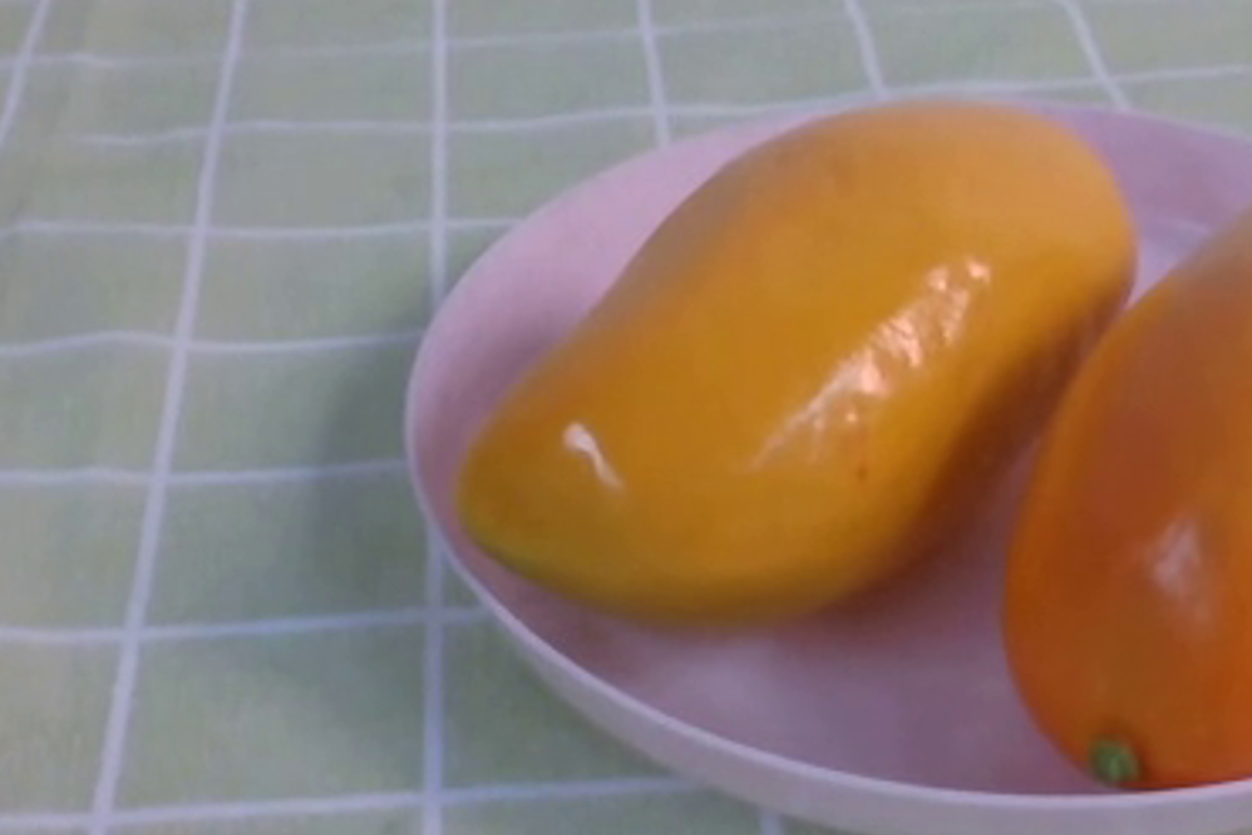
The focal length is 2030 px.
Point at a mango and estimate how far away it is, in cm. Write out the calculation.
Position in the image: (839, 338)
Edges: (656, 228), (967, 516)
Span in the image = √((967 - 656)² + (516 - 228)²) = 424 px
Actual span ≈ 6.3 cm
Distance from the camera = focal length · actual span / span in the image = 2030 · 6.3 / 424 = 30.2 cm
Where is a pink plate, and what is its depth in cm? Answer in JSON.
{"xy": [870, 718], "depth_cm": 29.0}
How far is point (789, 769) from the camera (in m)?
0.26
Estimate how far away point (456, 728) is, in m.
0.30
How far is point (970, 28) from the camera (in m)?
0.45
